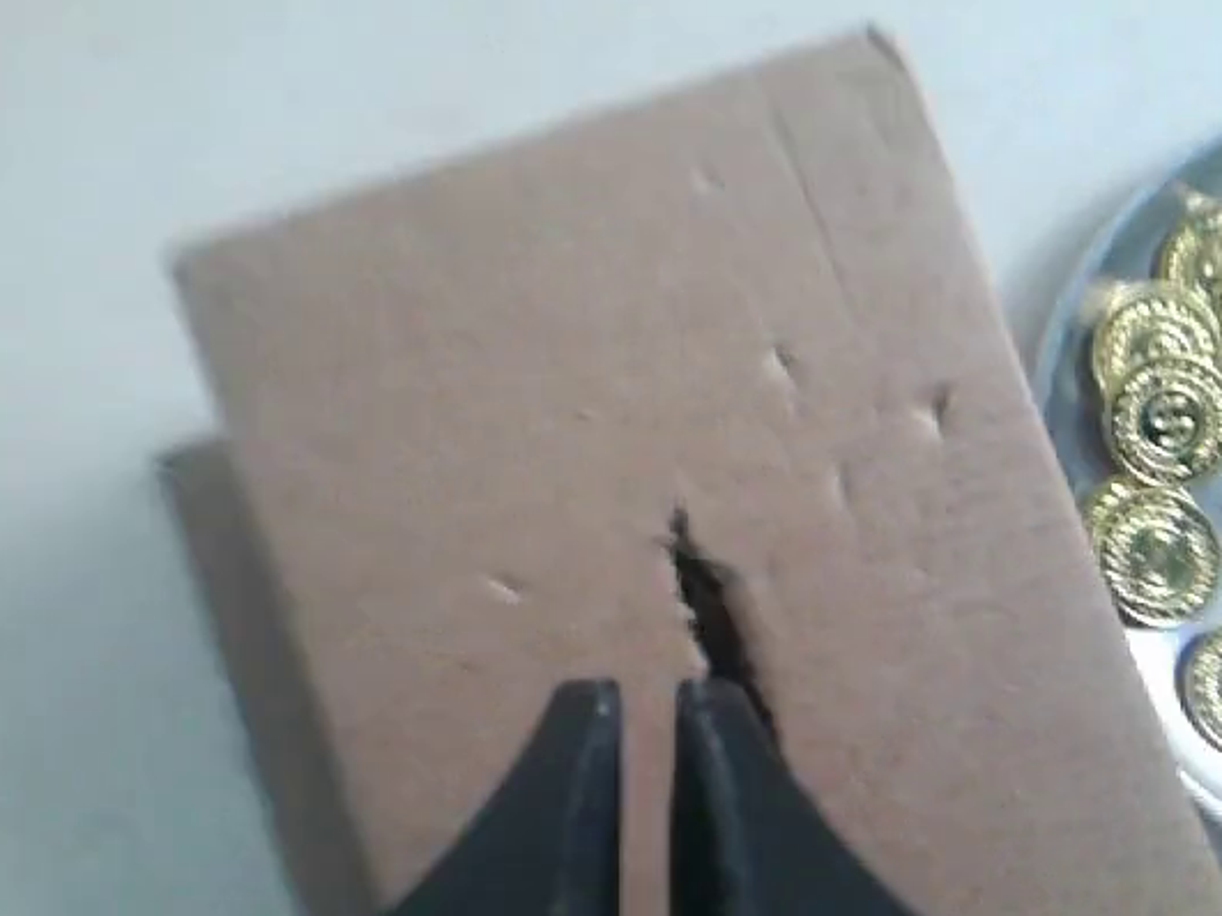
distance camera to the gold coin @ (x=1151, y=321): 29.5 centimeters
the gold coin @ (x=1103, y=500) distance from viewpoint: 29.1 centimeters
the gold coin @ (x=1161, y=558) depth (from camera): 29.1 centimeters
